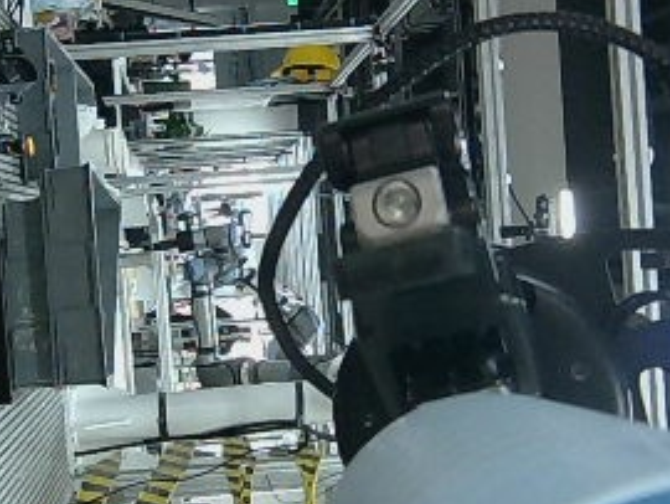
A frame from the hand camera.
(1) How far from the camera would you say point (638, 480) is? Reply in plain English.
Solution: Its depth is about 5.3 inches.
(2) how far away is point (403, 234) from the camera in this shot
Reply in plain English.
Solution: It's about 8.9 inches away.
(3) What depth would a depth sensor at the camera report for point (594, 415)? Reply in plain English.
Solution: I'd estimate 6.9 inches.
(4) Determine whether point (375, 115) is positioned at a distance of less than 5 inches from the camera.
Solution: no
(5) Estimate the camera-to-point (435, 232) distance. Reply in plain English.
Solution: 9.0 inches, roughly.
